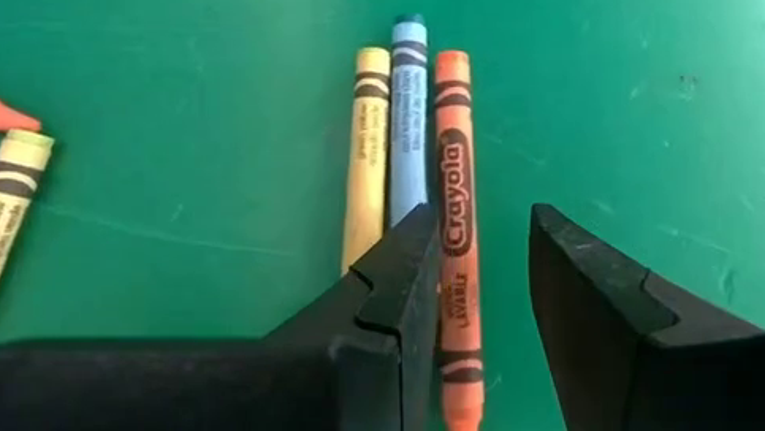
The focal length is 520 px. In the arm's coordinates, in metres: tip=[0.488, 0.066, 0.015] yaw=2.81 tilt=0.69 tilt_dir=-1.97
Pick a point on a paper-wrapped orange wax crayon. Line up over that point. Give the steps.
Paper-wrapped orange wax crayon: pixel (452, 228)
Where the gripper would land: (488, 240)
Offset right in the image ≈ -0.009 m
Offset up in the image ≈ 0.001 m
Image right, in the arm's axes = (cos(yaw), sin(yaw)) = (cos(2.81), sin(2.81)) = (-0.946, 0.326)
Image up, in the arm's axes = (-sin(yaw), cos(yaw)) = (-0.326, -0.946)
Move = offset right * image right + offset up * image up = -0.009 * (-0.946, 0.326) + 0.001 * (-0.326, -0.946) = (0.008, -0.004) m
Goal = tip + move = (0.488, 0.066) + (0.008, -0.004) = (0.496, 0.062) m
Length of the move = sqrt(0.008^2 + (-0.004)^2) = 0.009 m
Already lined up (within 0.02 m)? 0.009 < 0.02, so yes
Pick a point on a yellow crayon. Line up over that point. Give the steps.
Yellow crayon: pixel (366, 149)
Where the gripper would land: (488, 240)
Offset right in the image ≈ -0.029 m
Offset up in the image ≈ 0.019 m
Image right, in the arm's axes = (cos(yaw), sin(yaw)) = (cos(2.81), sin(2.81)) = (-0.946, 0.326)
Image up, in the arm's axes = (-sin(yaw), cos(yaw)) = (-0.326, -0.946)
Move = offset right * image right + offset up * image up = -0.029 * (-0.946, 0.326) + 0.019 * (-0.326, -0.946) = (0.021, -0.027) m
Goal = tip + move = (0.488, 0.066) + (0.021, -0.027) = (0.509, 0.039) m
Length of the move = sqrt(0.021^2 + (-0.027)^2) = 0.034 m
Already lined up (within 0.02 m)? 0.034 >= 0.02, so no
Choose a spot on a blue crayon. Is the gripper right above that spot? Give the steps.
Blue crayon: pixel (404, 125)
Where the gripper would land: (488, 240)
Offset right in the image ≈ -0.020 m
Offset up in the image ≈ 0.025 m
Image right, in the arm's axes = (cos(yaw), sin(yaw)) = (cos(2.81), sin(2.81)) = (-0.946, 0.326)
Image up, in the arm's axes = (-sin(yaw), cos(yaw)) = (-0.326, -0.946)
Move = offset right * image right + offset up * image up = -0.020 * (-0.946, 0.326) + 0.025 * (-0.326, -0.946) = (0.011, -0.030) m
Goal = tip + move = (0.488, 0.066) + (0.011, -0.030) = (0.499, 0.036) m
Length of the move = sqrt(0.011^2 + (-0.030)^2) = 0.032 m
Lined up (within 0.02 m)? 0.032 >= 0.02, so no
